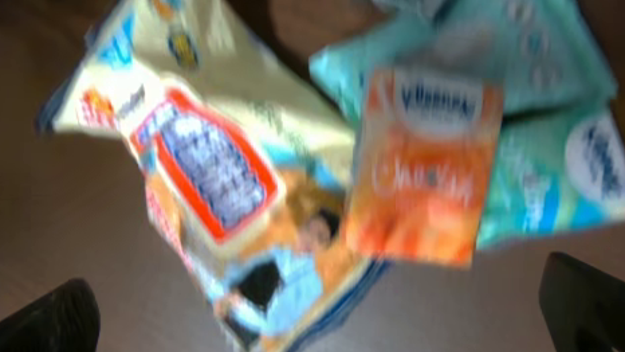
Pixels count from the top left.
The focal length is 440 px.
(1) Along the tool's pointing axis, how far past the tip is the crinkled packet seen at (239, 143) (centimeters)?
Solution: Around 12.6cm.
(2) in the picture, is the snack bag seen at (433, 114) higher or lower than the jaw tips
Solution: Higher.
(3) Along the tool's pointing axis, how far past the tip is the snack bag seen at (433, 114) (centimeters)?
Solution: Around 8.3cm.
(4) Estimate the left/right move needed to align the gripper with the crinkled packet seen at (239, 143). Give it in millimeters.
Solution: 34mm left.
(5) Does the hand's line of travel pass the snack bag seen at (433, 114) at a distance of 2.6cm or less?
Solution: No.
